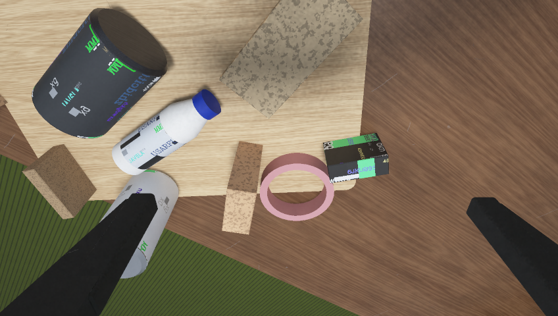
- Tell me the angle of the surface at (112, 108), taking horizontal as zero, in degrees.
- 45 degrees
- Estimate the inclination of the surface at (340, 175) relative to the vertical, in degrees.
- 90 degrees
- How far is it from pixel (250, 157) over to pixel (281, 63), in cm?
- 11 cm
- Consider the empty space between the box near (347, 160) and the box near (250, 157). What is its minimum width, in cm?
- 7 cm
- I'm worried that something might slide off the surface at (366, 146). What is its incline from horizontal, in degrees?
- 90 degrees
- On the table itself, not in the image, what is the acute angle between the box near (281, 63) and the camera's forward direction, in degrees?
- 39 degrees
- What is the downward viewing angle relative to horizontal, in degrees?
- 56 degrees
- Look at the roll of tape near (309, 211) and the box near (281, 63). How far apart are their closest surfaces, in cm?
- 6 cm
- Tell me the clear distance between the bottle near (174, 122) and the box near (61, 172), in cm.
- 8 cm
